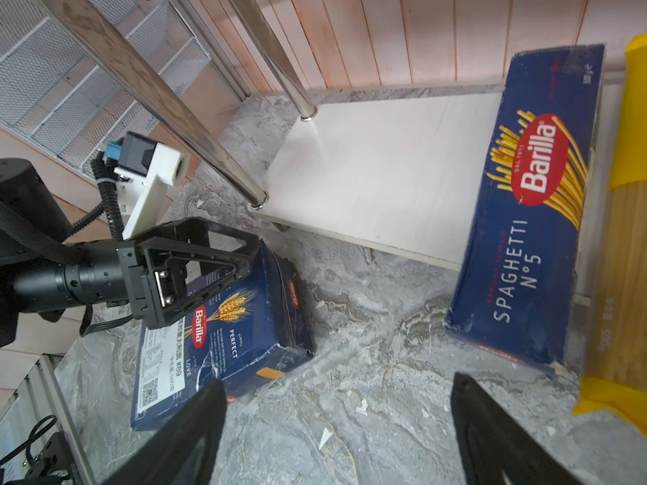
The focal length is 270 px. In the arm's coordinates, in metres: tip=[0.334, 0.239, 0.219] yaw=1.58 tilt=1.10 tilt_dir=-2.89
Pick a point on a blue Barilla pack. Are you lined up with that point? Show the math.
Blue Barilla pack: at (527, 210)
Going straight down, the gripper lands at: (430, 417)
Error right in the picture ≈ 0.104 m
Error up in the picture ≈ 0.114 m
Picture right, in the arm's axes = (cos(yaw), sin(yaw)) = (cos(1.58), sin(1.58)) = (-0.009, 1.000)
Picture up, in the arm's axes = (-sin(yaw), cos(yaw)) = (-1.000, -0.009)
Move = error right × picture right + error up × picture up = 0.104 × (-0.009, 1.000) + 0.114 × (-1.000, -0.009) = (-0.115, 0.103) m
Target = tip + move = (0.334, 0.239) + (-0.115, 0.103) = (0.219, 0.342) m
Length of the move = √((-0.115)² + 0.103²) = 0.154 m
Lined up (within 0.02 m)? 0.154 ≥ 0.02, so no
